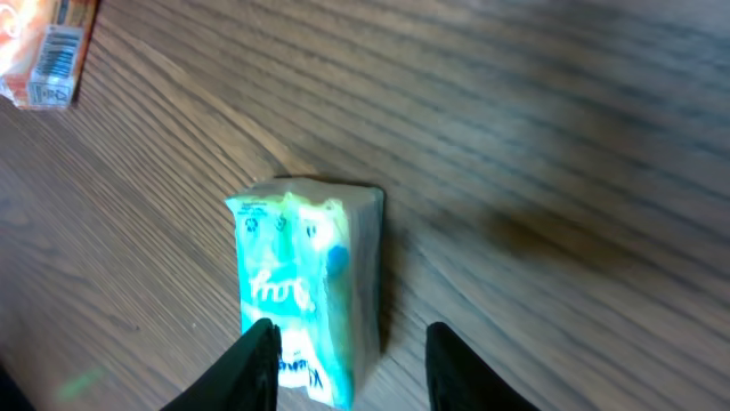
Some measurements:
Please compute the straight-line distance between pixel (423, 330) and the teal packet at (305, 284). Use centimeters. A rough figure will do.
5 centimeters
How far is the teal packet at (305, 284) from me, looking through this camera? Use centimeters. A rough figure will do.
11 centimeters
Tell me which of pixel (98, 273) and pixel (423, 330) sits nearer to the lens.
pixel (423, 330)
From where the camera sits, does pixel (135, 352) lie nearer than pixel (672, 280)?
no
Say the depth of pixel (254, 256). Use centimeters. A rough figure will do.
12 centimeters
